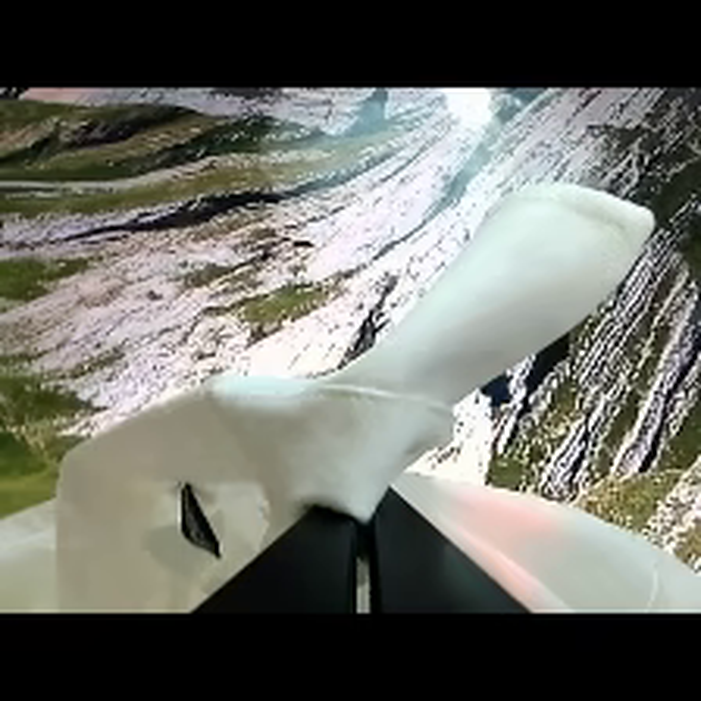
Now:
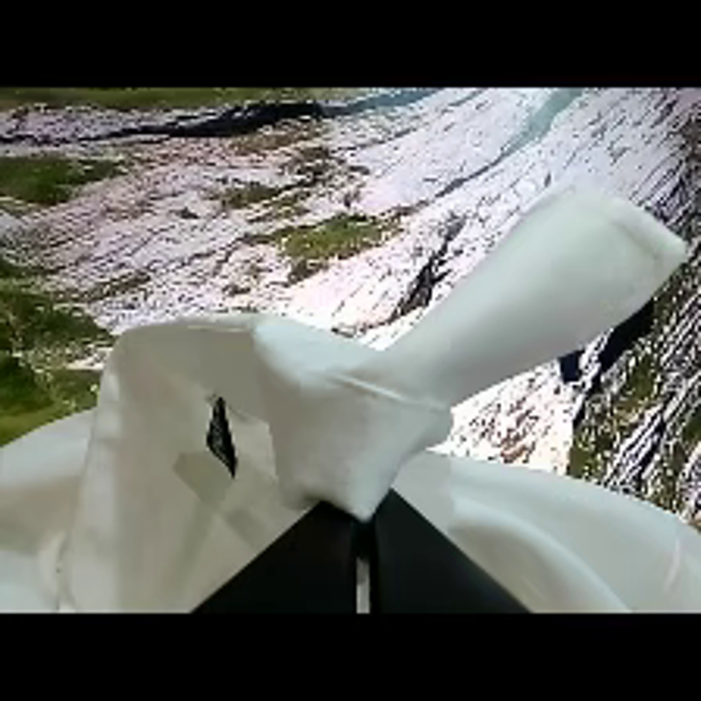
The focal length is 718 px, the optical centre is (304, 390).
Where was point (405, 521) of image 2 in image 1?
on the gripper
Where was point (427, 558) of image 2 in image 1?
on the gripper
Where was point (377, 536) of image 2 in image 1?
on the gripper
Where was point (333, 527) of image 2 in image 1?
on the gripper
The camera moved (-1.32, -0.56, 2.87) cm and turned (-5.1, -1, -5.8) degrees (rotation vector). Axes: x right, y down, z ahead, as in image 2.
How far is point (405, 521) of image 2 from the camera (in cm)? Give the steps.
Same point in image 1: it moves with the camera, so can't triangulate
Estimated depth ≈ 13.8 cm
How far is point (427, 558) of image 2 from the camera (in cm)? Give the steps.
Same point in image 1: it moves with the camera, so can't triangulate
Estimated depth ≈ 12.1 cm
